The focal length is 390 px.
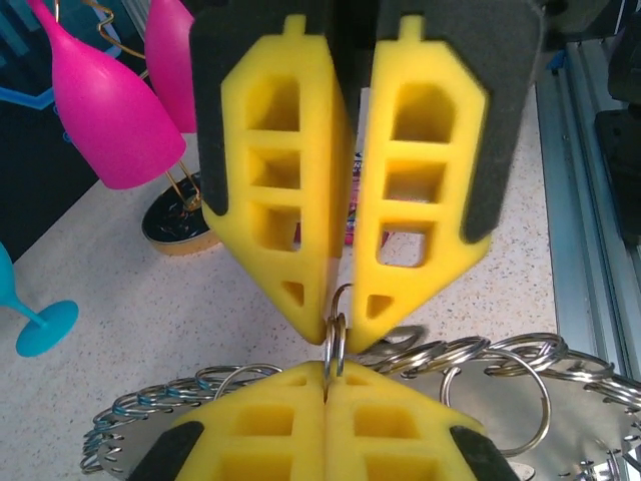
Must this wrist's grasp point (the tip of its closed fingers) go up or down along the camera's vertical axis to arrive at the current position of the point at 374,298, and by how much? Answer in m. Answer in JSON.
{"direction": "up", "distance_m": 0.022}

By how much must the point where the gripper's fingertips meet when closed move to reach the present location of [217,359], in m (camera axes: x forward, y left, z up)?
(0.267, 0.096, -0.076)

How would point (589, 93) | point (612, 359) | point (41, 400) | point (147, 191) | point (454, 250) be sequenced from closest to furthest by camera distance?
point (454, 250) → point (612, 359) → point (41, 400) → point (589, 93) → point (147, 191)

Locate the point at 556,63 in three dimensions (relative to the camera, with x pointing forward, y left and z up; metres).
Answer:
(0.563, -0.344, 0.257)

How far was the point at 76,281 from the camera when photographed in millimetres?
504

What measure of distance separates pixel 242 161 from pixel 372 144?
0.03 metres

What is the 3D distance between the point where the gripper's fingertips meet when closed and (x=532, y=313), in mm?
274

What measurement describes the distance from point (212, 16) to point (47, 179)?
2.286 feet

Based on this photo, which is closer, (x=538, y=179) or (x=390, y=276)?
(x=390, y=276)

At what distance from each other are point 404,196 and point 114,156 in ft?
1.00

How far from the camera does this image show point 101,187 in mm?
672

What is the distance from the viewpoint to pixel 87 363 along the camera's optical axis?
40.0 cm

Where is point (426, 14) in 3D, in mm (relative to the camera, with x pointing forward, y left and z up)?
(62, -17, 36)

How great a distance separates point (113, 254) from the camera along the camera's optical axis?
0.52 meters

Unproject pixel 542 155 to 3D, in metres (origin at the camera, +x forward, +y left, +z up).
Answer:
(0.436, -0.250, 0.095)

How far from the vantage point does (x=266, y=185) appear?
8.0 cm

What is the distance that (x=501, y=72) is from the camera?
0.06 meters

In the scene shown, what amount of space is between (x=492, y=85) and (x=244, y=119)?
43mm

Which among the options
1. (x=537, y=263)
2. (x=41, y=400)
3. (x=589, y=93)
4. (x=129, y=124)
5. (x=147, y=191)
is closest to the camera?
(x=129, y=124)

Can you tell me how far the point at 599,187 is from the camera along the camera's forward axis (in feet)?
1.24

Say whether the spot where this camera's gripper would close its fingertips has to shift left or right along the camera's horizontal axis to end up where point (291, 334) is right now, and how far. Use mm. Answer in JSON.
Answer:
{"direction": "left", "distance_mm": 27}

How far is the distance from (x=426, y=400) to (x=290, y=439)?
0.03 m

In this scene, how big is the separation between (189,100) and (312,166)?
327mm

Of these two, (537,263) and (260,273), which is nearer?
(260,273)

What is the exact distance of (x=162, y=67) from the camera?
0.34m

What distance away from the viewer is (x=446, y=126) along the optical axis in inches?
2.71

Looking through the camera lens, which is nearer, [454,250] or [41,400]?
[454,250]
